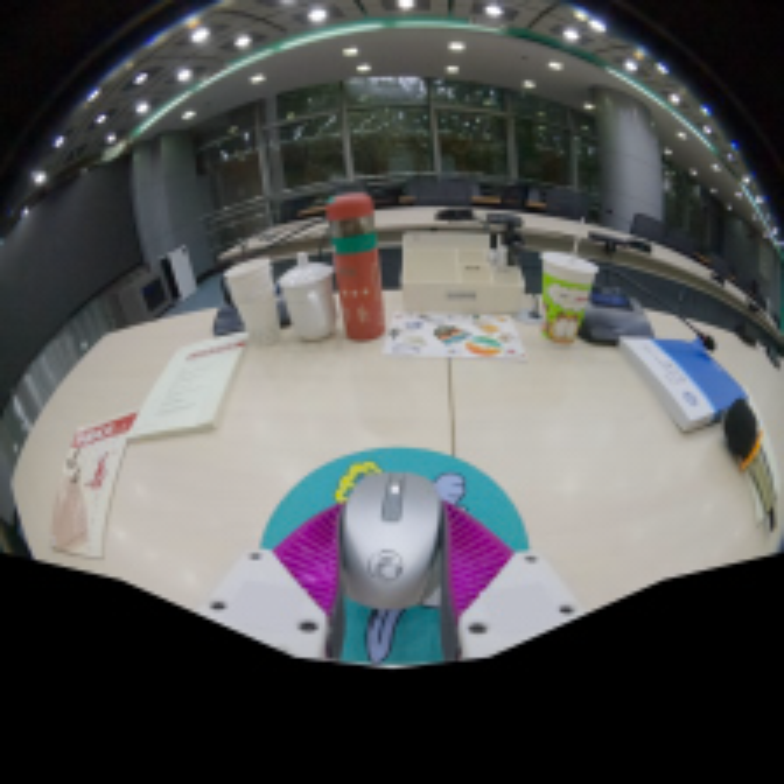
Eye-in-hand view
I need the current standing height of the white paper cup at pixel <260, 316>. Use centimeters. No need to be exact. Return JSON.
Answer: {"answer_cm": 8}
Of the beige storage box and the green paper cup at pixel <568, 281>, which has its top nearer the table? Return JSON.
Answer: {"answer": "beige storage box"}
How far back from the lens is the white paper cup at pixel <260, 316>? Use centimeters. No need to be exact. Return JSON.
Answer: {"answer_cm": 47}
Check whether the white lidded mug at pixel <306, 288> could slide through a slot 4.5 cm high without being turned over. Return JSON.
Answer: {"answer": false}
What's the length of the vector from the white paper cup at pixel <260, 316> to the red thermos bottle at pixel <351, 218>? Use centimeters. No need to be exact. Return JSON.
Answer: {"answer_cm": 22}
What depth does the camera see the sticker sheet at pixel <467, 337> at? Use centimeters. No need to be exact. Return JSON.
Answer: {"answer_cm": 46}
